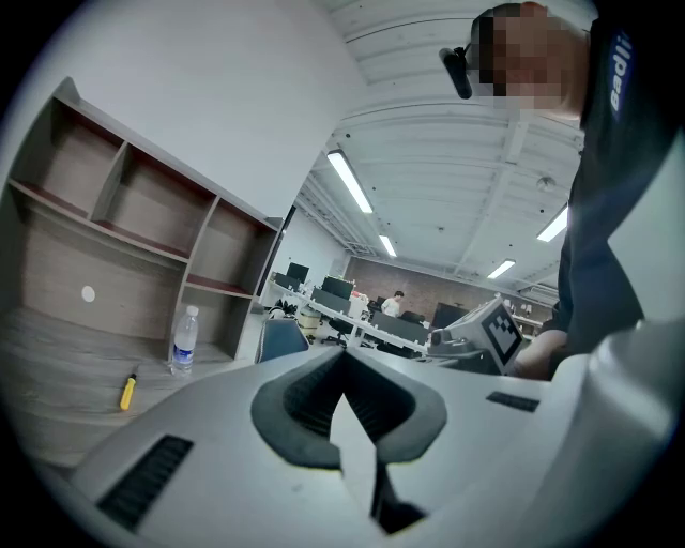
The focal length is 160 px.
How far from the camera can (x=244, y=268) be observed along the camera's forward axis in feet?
2.05

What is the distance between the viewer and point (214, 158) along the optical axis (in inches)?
16.02

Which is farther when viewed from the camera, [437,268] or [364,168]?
[437,268]

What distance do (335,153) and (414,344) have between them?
2.49 meters

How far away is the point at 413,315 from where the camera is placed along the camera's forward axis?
8.692 feet

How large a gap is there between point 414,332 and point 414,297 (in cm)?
255.7

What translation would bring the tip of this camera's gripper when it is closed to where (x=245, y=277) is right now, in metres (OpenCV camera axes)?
(-0.405, -0.028, 0.499)

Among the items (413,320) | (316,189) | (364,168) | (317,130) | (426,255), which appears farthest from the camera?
(426,255)

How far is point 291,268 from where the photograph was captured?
343.3 centimetres

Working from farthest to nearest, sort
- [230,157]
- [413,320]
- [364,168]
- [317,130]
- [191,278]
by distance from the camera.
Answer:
[413,320] → [364,168] → [317,130] → [230,157] → [191,278]

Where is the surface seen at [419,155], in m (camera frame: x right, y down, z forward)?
(0.927, -1.396, 1.586)

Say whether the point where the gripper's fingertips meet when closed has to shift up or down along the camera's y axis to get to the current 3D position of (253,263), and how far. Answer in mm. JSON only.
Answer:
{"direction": "up", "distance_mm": 85}

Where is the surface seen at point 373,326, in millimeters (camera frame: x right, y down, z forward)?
(459, 817, 2285)

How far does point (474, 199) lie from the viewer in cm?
181.0

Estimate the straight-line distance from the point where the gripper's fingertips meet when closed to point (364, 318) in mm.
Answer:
2556

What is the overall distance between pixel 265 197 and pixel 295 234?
11.095ft

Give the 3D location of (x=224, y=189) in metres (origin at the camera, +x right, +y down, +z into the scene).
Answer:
(-0.425, -0.296, 0.471)

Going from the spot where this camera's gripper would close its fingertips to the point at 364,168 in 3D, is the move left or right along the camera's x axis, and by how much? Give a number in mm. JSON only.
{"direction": "right", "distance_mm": 328}

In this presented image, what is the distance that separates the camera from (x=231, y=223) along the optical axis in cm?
53.9

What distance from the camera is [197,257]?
45.9 cm

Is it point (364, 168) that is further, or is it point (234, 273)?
point (364, 168)

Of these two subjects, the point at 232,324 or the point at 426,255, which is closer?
the point at 232,324

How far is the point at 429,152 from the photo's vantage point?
58.31 inches

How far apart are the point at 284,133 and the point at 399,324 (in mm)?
2338

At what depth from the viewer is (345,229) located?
4.33 m

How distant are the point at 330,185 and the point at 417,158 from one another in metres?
1.67

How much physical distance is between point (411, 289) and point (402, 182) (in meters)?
3.12
